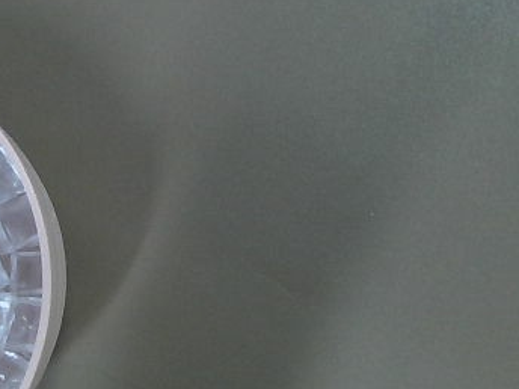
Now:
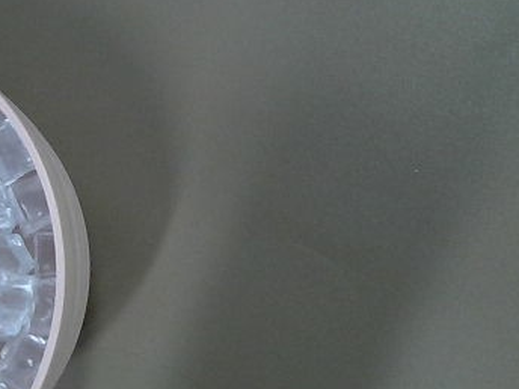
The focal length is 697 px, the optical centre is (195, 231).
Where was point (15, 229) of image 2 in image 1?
out of view
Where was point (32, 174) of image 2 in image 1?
[20, 197]
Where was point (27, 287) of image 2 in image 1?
[3, 304]
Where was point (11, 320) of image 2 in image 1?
out of view
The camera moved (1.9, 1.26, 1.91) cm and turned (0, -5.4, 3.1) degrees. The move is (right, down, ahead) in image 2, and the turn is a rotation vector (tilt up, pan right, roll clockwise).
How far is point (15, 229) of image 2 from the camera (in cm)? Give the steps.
In image 1: out of view, so can't triangulate
Depth by eye ≈ 31.0 cm
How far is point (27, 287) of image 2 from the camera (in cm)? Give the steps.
In image 1: (3, 304)
Lens distortion: small
With the camera's turn undone = (3, 304) rotated by (0, 5.4, -3.1) degrees = (76, 311)
Disparity in x = 76 - 27 = 49 px
Pixels from centre = 76 - 195 = -119 px
Depth = (focal length × move right - pixels from centre × move ahead) / disparity = (697 × 1.9 - (-119) × 1.91) / 49 = (1324.3 - (-227.29)) / 49 = 1551.59 / 49 = 31.7 cm
